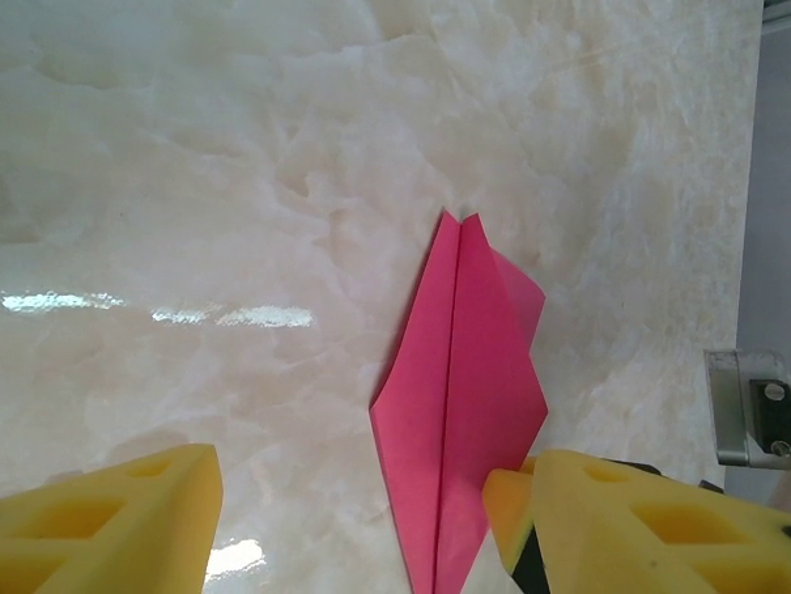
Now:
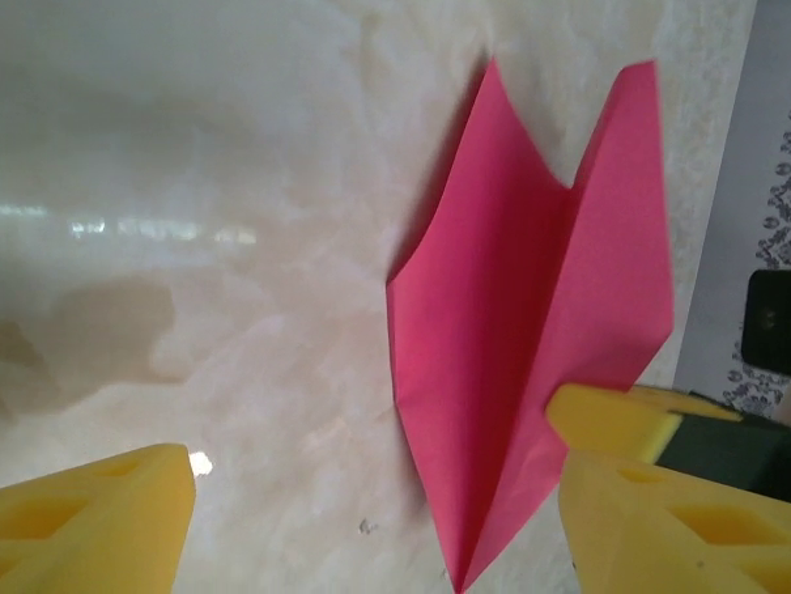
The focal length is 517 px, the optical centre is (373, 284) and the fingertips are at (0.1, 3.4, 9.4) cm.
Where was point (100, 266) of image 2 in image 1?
[136, 425]
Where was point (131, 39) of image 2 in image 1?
[155, 272]
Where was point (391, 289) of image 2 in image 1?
[373, 413]
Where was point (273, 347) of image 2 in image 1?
[272, 470]
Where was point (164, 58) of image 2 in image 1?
[178, 279]
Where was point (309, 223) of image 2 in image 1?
[296, 372]
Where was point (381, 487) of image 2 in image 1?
[379, 581]
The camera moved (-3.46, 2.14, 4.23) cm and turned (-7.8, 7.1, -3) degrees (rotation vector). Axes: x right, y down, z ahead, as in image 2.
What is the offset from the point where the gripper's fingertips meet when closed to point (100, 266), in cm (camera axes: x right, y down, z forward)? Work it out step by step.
Same point in image 1: (136, 425)
Lens distortion: small
Corrected for the turn = (136, 425) rotated by (7.8, -7.1, 3) degrees = (55, 344)
Disparity in y = 344 - 266 = 78 px
Pixels from centre = 344 - 284 = 60 px
Depth = (focal length × move down - pixels from centre × move ahead) / disparity = (517 × 2.14 - 60 × 4.23) / 78 = (1106.38 - 253.8) / 78 = 852.58 / 78 = 10.9 cm
Right of the camera = (x - centre x) × depth / focal length = (100 - 373) × 10.9 / 517 = -5.8 cm
Down from the camera = (y - centre y) × depth / focal length = (266 - 284) × 10.9 / 517 = -0.4 cm
Offset = (right, down, depth) - fingertips = (-5.8, -0.4, 10.9) - (0.1, 3.4, 9.4) = (-5.9, -3.8, 1.5) cm
Between the fingers? no
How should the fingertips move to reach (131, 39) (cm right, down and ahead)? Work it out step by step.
Same point in image 1: (155, 272)
Lens distortion: small
Corrected for the turn = (155, 272) rotated by (7.8, -7.1, 3) degrees = (74, 184)
Disparity in y = 184 - 39 = 145 px
Pixels from centre = 184 - 284 = -100 px
Depth = (focal length × move down - pixels from centre × move ahead) / disparity = (517 × 2.14 - (-100) × 4.23) / 145 = (1106.38 - (-423)) / 145 = 1529.38 / 145 = 10.5 cm
Right of the camera = (x - centre x) × depth / focal length = (131 - 373) × 10.5 / 517 = -4.9 cm
Down from the camera = (y - centre y) × depth / focal length = (39 - 284) × 10.5 / 517 = -5.0 cm
Offset = (right, down, depth) - fingertips = (-4.9, -5.0, 10.5) - (0.1, 3.4, 9.4) = (-5.0, -8.4, 1.1) cm
Between the fingers? no
